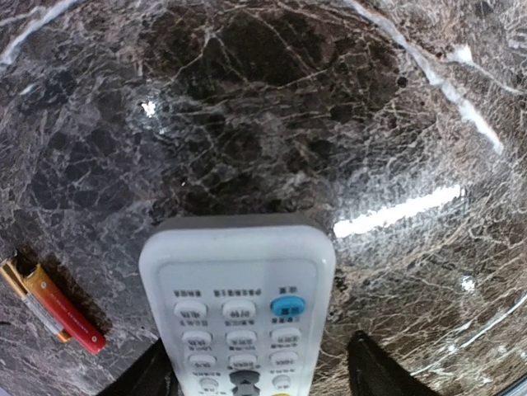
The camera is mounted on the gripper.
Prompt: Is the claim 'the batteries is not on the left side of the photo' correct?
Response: no

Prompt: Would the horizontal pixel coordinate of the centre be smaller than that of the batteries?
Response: no

